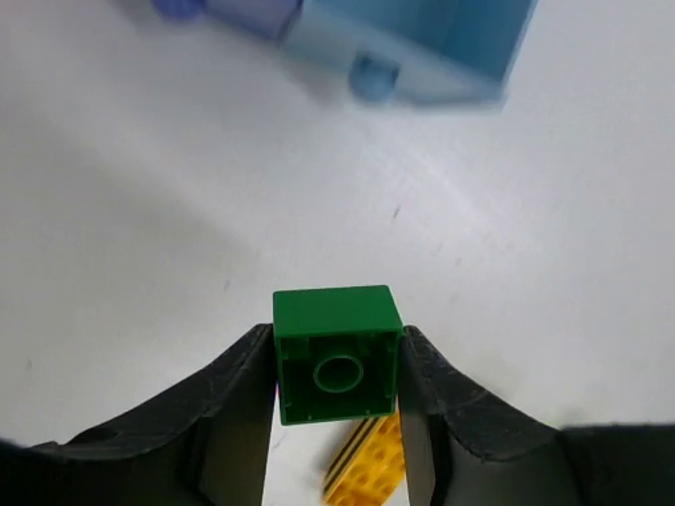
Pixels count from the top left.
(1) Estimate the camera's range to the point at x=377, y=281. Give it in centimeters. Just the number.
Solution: 26.1
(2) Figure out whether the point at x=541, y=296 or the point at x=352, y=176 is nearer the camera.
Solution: point at x=352, y=176
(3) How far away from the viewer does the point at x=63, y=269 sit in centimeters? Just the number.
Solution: 22.8
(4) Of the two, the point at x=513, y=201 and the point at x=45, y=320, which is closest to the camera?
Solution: point at x=45, y=320
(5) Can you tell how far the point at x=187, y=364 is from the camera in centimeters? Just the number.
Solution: 24.9
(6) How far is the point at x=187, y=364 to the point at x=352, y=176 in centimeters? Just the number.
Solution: 11.9
